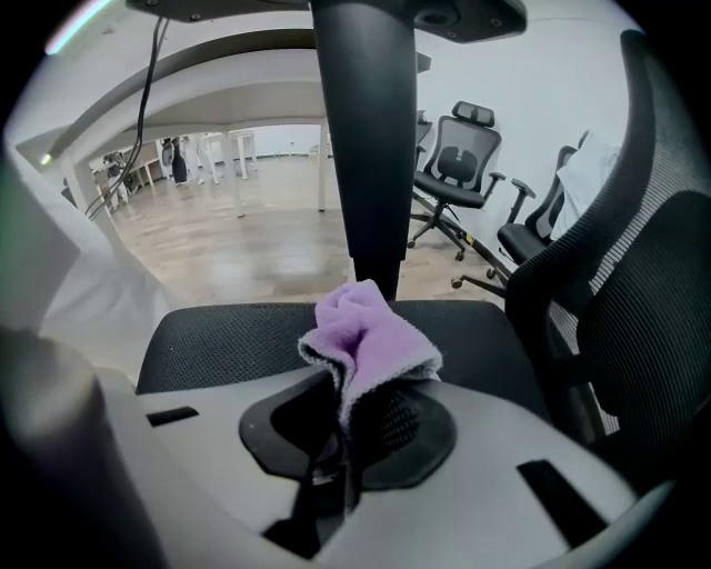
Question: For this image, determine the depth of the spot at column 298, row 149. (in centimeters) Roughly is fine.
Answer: 375 cm

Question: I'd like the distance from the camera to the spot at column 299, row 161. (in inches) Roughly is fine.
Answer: 127 in

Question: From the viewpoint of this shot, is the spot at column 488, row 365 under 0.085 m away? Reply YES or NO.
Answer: NO

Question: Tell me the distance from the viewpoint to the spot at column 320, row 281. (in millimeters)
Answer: 829 mm

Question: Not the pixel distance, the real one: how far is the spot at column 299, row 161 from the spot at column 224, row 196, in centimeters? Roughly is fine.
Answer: 238 cm

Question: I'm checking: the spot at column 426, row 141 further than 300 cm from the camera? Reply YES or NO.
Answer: NO

